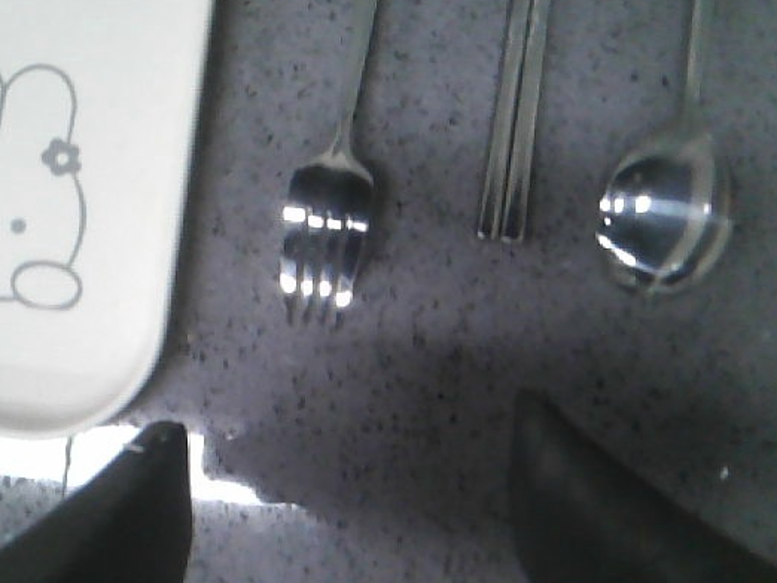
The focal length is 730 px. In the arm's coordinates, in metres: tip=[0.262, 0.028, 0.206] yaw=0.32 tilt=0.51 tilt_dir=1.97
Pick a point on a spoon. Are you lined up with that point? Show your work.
Spoon: at (664, 228)
Going straight down, the gripper lands at: (373, 428)
Gap right in the picture ≈ 0.086 m
Gap up in the picture ≈ 0.055 m
Picture right, in the arm's axes = (cos(yaw), sin(yaw)) = (cos(0.32), sin(0.32)) = (0.949, 0.315)
Picture up, in the arm's axes = (-sin(yaw), cos(yaw)) = (-0.315, 0.949)
Move = gap right × picture right + gap up × picture up = 0.086 × (0.949, 0.315) + 0.055 × (-0.315, 0.949) = (0.064, 0.079) m
Target = tip + move = (0.262, 0.028) + (0.064, 0.079) = (0.326, 0.107) m
Length of the move = √(0.064² + 0.079²) = 0.102 m
Lined up (within 0.02 m)? 0.102 ≥ 0.02, so no
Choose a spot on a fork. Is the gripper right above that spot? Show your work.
Fork: at (326, 211)
Going straight down, the gripper lands at: (373, 428)
Gap right in the picture ≈ -0.011 m
Gap up in the picture ≈ 0.062 m
Picture right, in the arm's axes = (cos(yaw), sin(yaw)) = (cos(0.32), sin(0.32)) = (0.949, 0.315)
Picture up, in the arm's axes = (-sin(yaw), cos(yaw)) = (-0.315, 0.949)
Move = gap right × picture right + gap up × picture up = -0.011 × (0.949, 0.315) + 0.062 × (-0.315, 0.949) = (-0.030, 0.055) m
Target = tip + move = (0.262, 0.028) + (-0.030, 0.055) = (0.232, 0.083) m
Length of the move = √((-0.030)² + 0.055²) = 0.063 m
Lined up (within 0.02 m)? 0.063 ≥ 0.02, so no
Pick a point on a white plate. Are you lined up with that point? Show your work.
White plate: at (36, 57)
Going straight down, the gripper lands at: (373, 428)
Gap right in the picture ≈ -0.099 m
Gap up in the picture ≈ 0.113 m
Picture right, in the arm's axes = (cos(yaw), sin(yaw)) = (cos(0.32), sin(0.32)) = (0.949, 0.315)
Picture up, in the arm's axes = (-sin(yaw), cos(yaw)) = (-0.315, 0.949)
Move = gap right × picture right + gap up × picture up = -0.099 × (0.949, 0.315) + 0.113 × (-0.315, 0.949) = (-0.130, 0.076) m
Target = tip + move = (0.262, 0.028) + (-0.130, 0.076) = (0.132, 0.104) m
Length of the move = √((-0.130)² + 0.076²) = 0.151 m
Lined up (within 0.02 m)? 0.151 ≥ 0.02, so no
